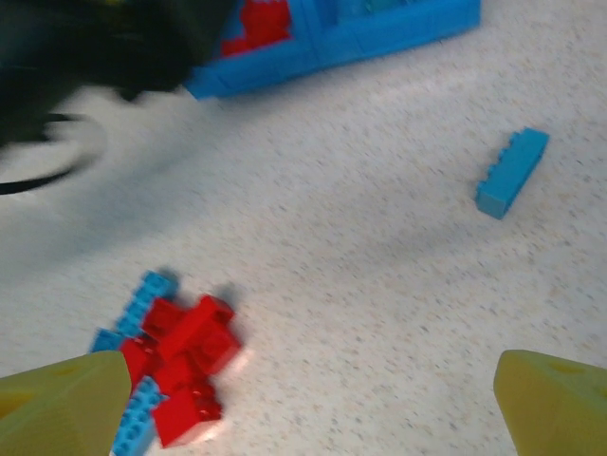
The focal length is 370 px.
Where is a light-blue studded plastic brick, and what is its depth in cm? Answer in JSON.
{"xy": [508, 175], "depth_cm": 27.0}
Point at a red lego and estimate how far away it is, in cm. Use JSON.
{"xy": [182, 417], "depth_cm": 28.3}
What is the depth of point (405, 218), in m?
0.315
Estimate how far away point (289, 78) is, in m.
0.428
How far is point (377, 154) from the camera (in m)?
0.349
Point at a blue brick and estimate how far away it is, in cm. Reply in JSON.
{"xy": [106, 339], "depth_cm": 34.9}
